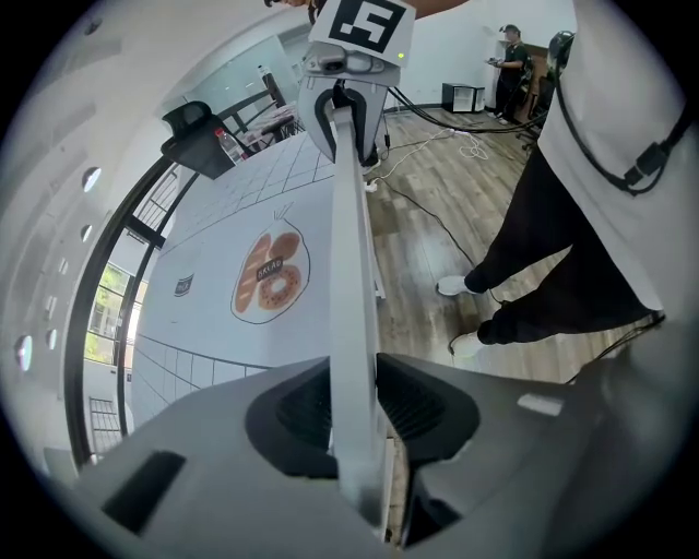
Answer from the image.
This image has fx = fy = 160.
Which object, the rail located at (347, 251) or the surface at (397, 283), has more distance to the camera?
the surface at (397, 283)
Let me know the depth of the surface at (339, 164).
approximately 14.7 cm
